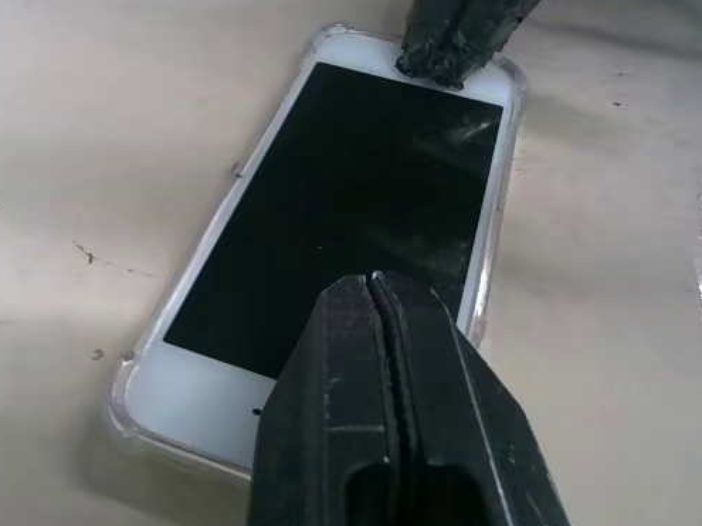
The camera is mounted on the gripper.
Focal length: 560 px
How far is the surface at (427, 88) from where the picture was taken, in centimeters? Roughly 14.1 cm
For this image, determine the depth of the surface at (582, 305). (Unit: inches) Roughly 4.6 in
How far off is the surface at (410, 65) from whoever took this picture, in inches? Roughly 5.5 in
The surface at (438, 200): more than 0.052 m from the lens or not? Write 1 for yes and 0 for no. 1
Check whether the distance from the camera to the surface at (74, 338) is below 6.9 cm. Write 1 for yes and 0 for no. 0
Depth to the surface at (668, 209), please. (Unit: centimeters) Roughly 13.2 cm
